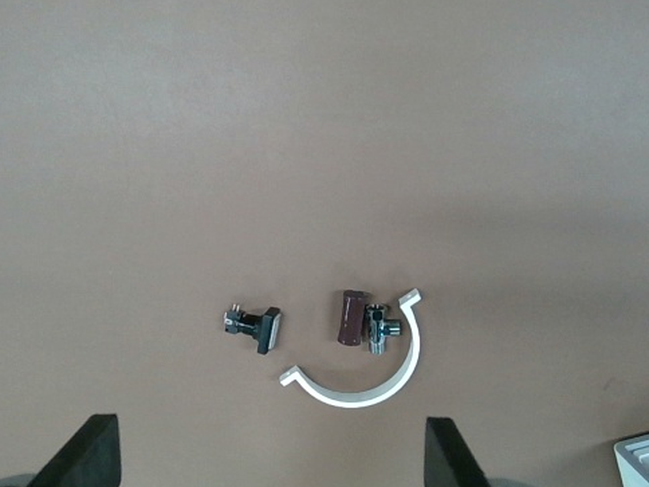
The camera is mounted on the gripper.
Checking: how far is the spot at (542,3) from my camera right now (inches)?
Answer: Maybe 22 in.
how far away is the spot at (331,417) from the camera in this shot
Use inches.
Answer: Its depth is about 26 in.
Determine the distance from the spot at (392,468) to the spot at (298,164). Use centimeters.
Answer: About 41 cm apart.
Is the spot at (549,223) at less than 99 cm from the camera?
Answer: Yep
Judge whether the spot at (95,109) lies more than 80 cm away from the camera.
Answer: Nope
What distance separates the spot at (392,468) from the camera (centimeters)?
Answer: The depth is 67 cm.
